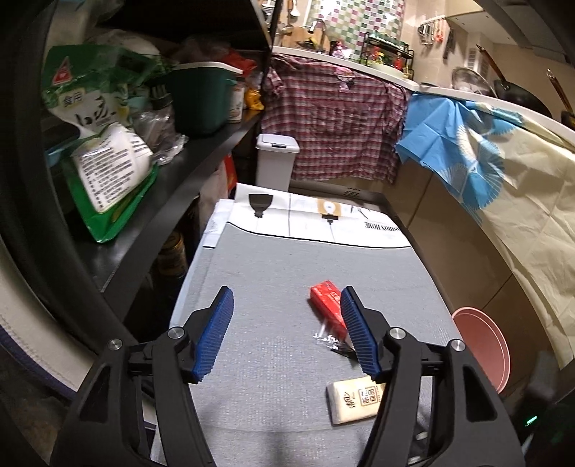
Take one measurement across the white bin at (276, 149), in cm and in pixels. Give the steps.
Physical size: about 16.4 cm
Opposite edges: (258, 158), (293, 165)
Apparent size = sqrt((293 - 258)^2 + (165 - 158)^2) = 36 px
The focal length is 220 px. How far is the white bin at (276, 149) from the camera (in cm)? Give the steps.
Distance from the camera = focal length * physical size / apparent size = 220 * 16.4 / 36 = 100.2 cm
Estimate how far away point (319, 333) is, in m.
0.283
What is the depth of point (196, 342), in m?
0.070
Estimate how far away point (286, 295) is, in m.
0.327
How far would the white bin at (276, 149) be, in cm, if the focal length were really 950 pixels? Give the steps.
Distance from the camera = focal length * physical size / apparent size = 950 * 16.4 / 36 = 432.8 cm
